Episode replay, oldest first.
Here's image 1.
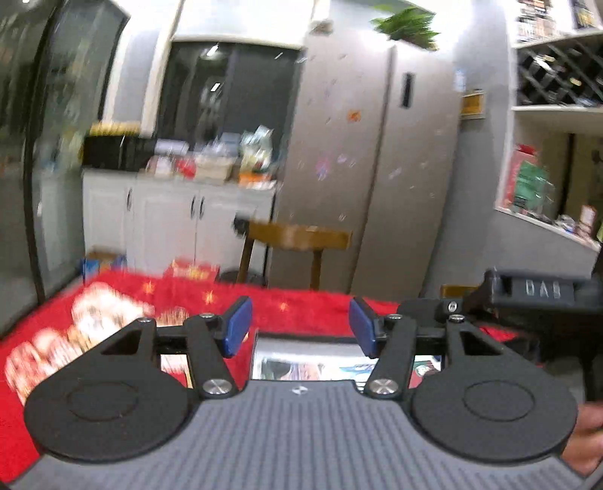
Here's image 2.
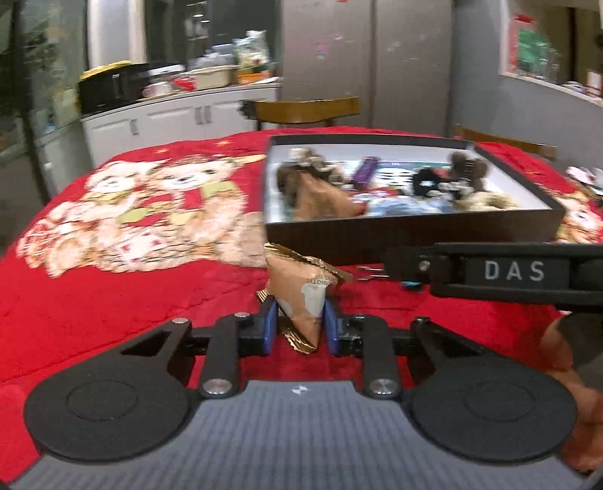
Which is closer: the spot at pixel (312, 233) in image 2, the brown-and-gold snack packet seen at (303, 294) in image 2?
the brown-and-gold snack packet seen at (303, 294) in image 2
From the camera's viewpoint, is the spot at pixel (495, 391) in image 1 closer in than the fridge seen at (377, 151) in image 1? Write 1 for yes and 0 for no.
1
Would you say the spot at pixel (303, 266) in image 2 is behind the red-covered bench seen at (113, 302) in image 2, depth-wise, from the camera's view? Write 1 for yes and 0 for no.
0
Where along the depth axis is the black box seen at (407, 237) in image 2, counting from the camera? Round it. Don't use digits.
twenty centimetres
